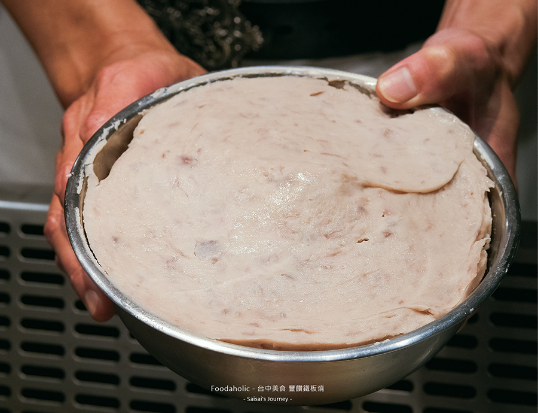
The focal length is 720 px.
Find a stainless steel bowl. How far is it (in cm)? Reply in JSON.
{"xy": [280, 364], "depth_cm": 36.0}
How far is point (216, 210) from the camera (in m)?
0.429
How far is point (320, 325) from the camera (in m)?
0.383
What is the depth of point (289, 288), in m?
0.401
